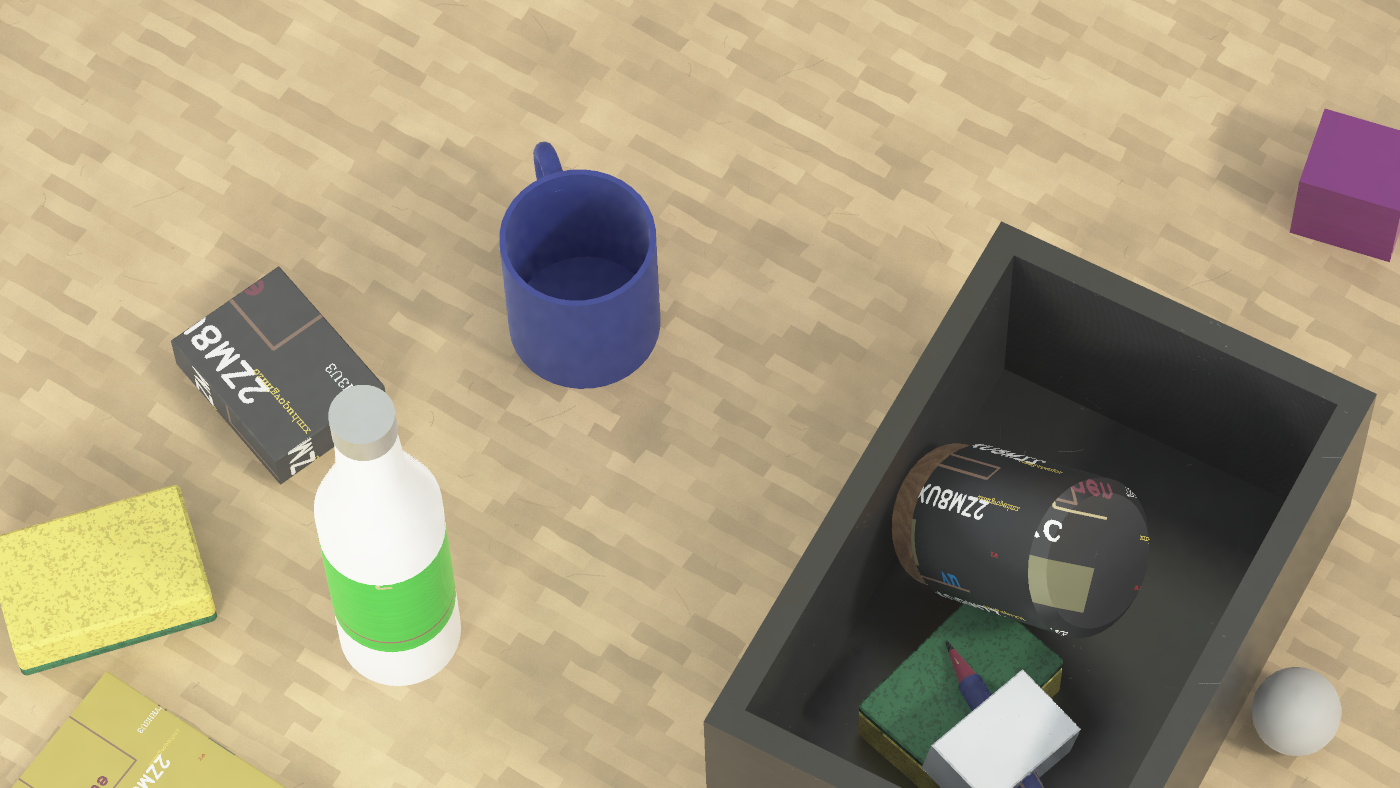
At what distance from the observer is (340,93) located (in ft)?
8.004

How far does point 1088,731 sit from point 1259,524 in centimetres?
14.2

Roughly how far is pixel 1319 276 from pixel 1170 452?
0.130 metres

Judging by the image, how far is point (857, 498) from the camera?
219.1 centimetres

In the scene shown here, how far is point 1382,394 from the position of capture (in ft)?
7.698

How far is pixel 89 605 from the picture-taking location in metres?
2.271

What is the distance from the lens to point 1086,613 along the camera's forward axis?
2.176m

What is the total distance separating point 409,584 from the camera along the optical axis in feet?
7.172

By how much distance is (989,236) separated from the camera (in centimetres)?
239.3

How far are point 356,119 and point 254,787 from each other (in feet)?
1.256

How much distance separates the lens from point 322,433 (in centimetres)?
232.2

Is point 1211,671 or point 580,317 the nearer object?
point 1211,671

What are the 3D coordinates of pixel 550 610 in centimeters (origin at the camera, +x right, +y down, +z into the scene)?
(-7.4, 10.7, 229.9)

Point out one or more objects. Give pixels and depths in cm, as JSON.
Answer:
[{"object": "box", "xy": [272, 371], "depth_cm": 233.4}]

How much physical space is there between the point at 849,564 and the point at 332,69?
43.2 cm

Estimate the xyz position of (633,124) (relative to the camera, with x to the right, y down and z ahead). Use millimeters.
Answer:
(-35, -140, 2428)

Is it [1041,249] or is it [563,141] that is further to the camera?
[563,141]

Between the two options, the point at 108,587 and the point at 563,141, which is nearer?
the point at 108,587
